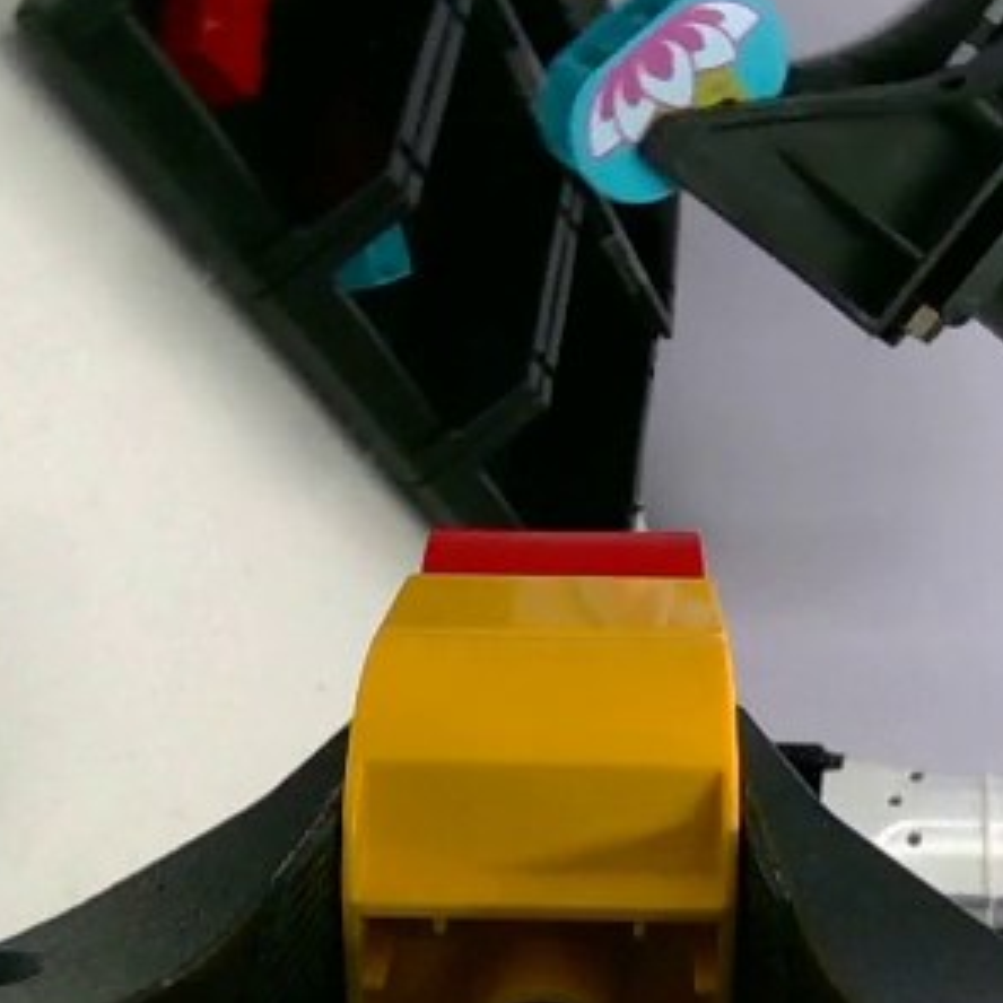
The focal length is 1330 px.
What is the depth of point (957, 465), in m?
0.875
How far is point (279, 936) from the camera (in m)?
0.086
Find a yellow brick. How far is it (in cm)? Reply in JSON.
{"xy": [540, 760], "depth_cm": 10.4}
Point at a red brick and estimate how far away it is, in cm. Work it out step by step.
Pixel: (564, 554)
Edges: (425, 549), (703, 555)
Span in pixels = sqrt((703 - 425)**2 + (555 - 549)**2) = 278 px
Physical span ~ 3.0 cm
Distance = focal length * physical span / span in pixels = 1330 * 3.0 / 278 = 14.4 cm
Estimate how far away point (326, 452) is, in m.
0.561
